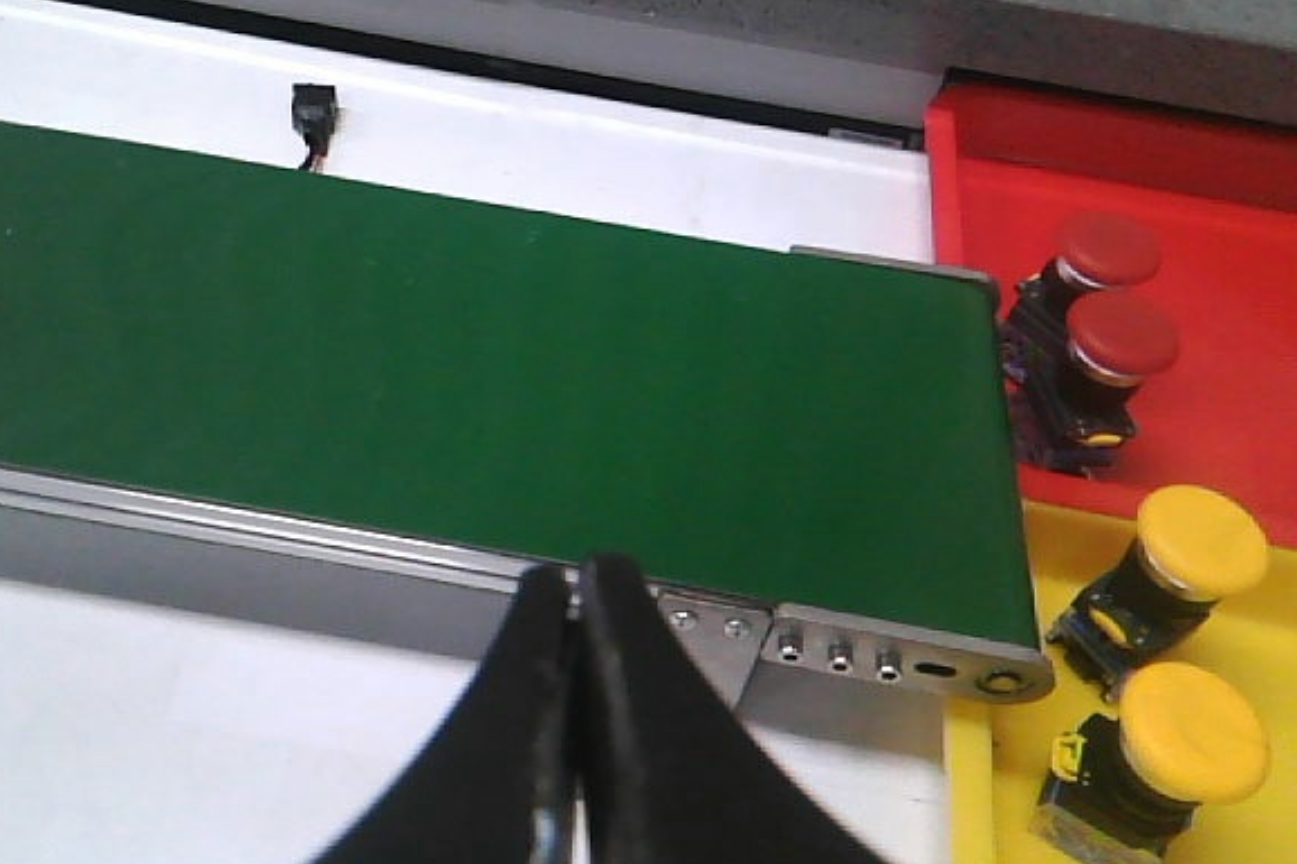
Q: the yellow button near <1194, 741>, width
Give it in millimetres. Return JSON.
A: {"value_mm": 37}
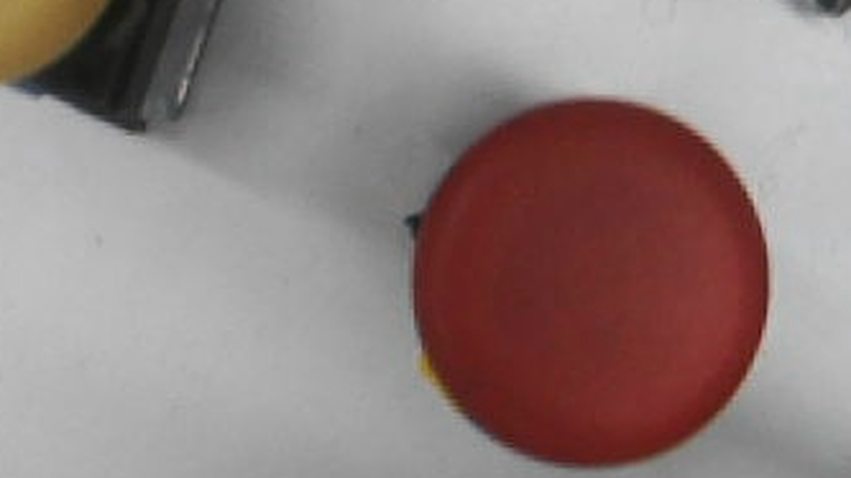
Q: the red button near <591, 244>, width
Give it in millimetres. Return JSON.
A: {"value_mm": 38}
